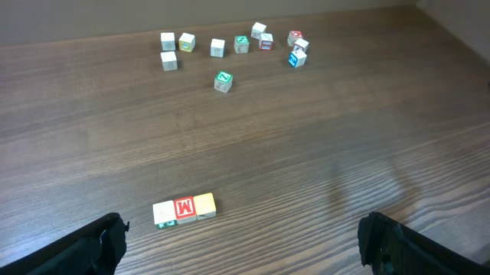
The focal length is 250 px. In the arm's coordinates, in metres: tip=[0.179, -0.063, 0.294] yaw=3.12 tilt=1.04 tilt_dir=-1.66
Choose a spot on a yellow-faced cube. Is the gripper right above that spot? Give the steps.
Yellow-faced cube: at (203, 199)
Where the gripper would land: below the picture
Offset right in the picture ≈ -0.030 m
Offset up in the picture ≈ 0.104 m
Picture right, in the arm's axes = (cos(yaw), sin(yaw)) = (cos(3.12), sin(3.12)) = (-1.000, 0.022)
Picture up, in the arm's axes = (-sin(yaw), cos(yaw)) = (-0.022, -1.000)
Move = offset right × picture right + offset up × picture up = -0.030 × (-1.000, 0.022) + 0.104 × (-0.022, -1.000) = (0.028, -0.105) m
Goal = tip + move = (0.179, -0.063) + (0.028, -0.105) = (0.207, -0.168) m
Length of the move = √(0.028² + (-0.105)²) = 0.109 m
Lined up (within 0.02 m)? 0.109 ≥ 0.02, so no
